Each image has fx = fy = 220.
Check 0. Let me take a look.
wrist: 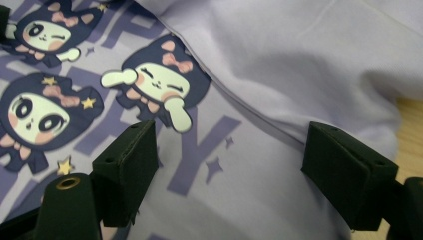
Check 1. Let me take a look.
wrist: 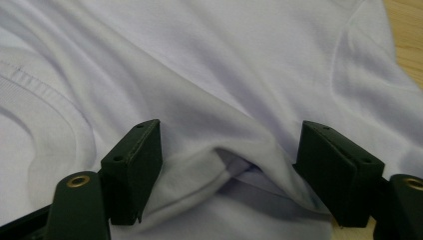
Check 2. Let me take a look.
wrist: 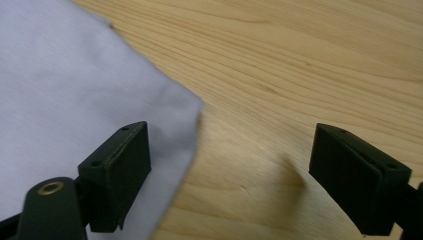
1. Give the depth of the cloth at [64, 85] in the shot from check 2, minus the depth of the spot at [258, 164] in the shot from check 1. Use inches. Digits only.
1.1
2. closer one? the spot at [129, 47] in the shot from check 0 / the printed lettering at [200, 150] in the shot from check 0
printed lettering at [200, 150] in the shot from check 0
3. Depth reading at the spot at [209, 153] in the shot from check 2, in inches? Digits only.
4.3
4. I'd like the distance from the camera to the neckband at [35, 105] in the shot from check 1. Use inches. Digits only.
3.9
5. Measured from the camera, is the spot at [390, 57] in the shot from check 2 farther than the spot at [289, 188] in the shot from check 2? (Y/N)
Y.
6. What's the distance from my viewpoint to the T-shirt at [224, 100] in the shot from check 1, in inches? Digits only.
4.4
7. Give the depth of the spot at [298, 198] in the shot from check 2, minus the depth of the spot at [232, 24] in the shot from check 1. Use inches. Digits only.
-1.7
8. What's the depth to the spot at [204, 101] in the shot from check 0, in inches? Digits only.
4.1
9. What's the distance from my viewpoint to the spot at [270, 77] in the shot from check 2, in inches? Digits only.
5.2
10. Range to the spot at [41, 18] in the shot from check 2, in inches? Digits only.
5.3
